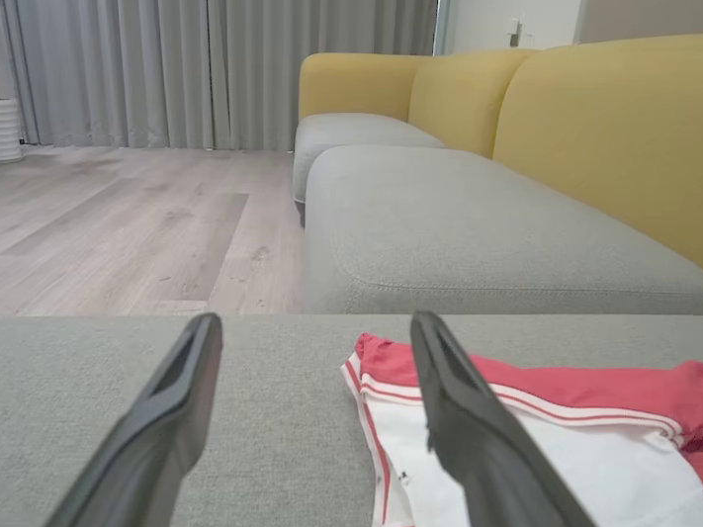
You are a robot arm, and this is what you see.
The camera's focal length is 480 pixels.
- point-to-point distance the spot at pixel x=160, y=184–the spot at pixel x=565, y=160 (m): 1.91
- point-to-point distance the spot at pixel x=112, y=147–the spot at pixel x=620, y=389 (m): 3.72
- the spot at pixel x=160, y=184 distance from lens (m): 2.40
- farther one between the spot at pixel x=224, y=236 and the spot at pixel x=23, y=90: spot at pixel x=23, y=90
- distance from camera to the spot at pixel x=286, y=216 (m): 2.02
- lens-to-spot at pixel x=112, y=147 distance (m): 3.36
- camera range to the spot at pixel x=565, y=160 (m): 1.19
- the spot at pixel x=620, y=389 camera range (m): 0.27
